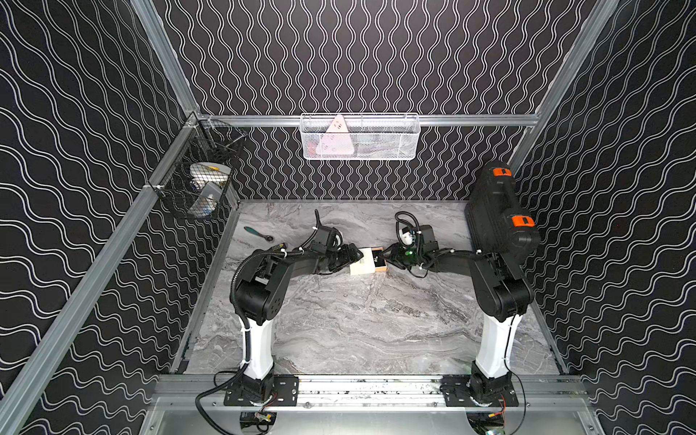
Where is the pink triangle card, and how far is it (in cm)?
(336, 140), 87.8 cm
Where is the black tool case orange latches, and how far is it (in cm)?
(505, 231), 81.4 cm
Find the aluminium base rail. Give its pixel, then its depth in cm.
(174, 393), 77.2 cm
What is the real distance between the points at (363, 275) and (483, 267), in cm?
49.4
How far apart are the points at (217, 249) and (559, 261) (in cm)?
124.8
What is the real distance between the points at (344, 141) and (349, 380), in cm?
73.2
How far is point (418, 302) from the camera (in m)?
0.931
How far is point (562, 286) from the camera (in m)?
0.847
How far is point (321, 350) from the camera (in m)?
0.833
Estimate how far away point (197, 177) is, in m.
0.829
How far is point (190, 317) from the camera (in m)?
0.943
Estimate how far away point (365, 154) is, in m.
0.918
